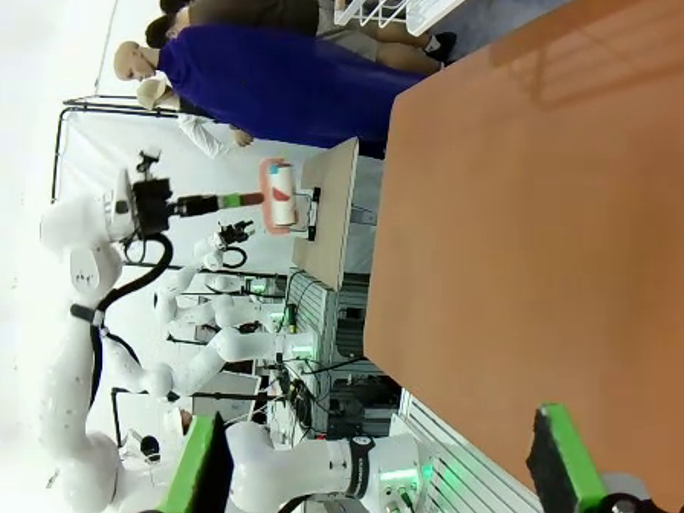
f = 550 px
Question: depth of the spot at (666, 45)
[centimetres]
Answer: 45.3 cm

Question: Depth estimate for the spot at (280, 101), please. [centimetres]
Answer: 180.3 cm

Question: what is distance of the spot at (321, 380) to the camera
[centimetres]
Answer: 206.0 cm

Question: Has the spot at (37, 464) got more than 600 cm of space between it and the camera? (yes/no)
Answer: no

